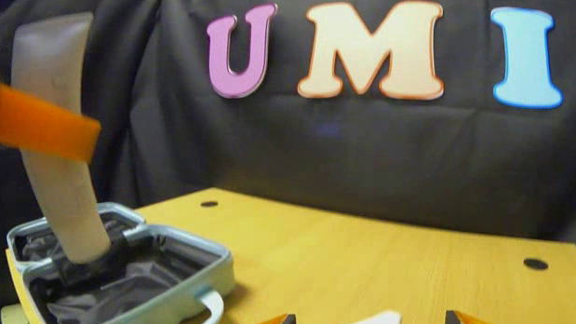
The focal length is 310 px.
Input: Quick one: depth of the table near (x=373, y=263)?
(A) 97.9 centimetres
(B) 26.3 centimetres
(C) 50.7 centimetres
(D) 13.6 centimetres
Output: (C)
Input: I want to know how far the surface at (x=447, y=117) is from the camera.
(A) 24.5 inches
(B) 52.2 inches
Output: (A)
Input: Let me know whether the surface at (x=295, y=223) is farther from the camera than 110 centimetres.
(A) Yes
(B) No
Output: (B)
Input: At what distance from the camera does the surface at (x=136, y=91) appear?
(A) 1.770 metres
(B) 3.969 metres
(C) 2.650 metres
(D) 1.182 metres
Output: (D)
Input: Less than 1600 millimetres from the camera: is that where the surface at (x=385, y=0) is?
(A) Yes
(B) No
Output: (A)
